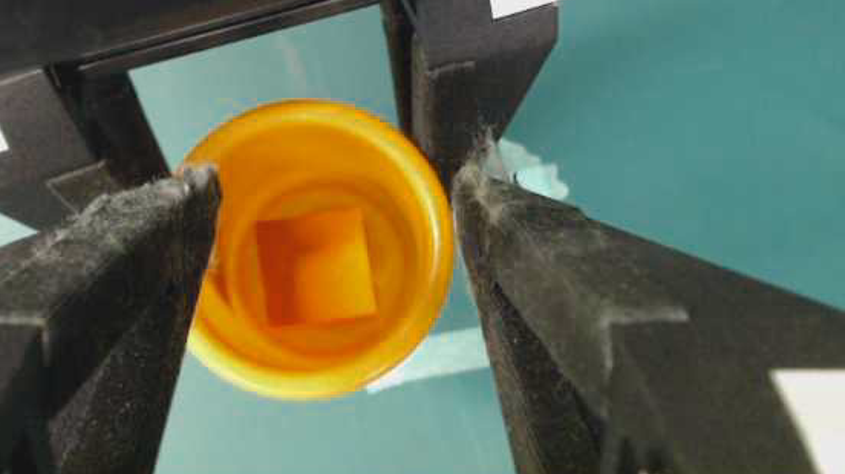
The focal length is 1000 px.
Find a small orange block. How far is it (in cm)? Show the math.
Pixel: (316, 269)
Edge pixels: (306, 215), (323, 322)
Size in the image = sqrt((323 - 306)**2 + (322 - 215)**2) = 108 px
Physical size ~ 2.2 cm
Depth = focal length * physical size / size in the image = 1000 * 2.2 / 108 = 20.4 cm
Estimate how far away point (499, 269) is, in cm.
13.3
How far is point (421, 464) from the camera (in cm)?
29.2
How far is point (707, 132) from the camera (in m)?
0.307
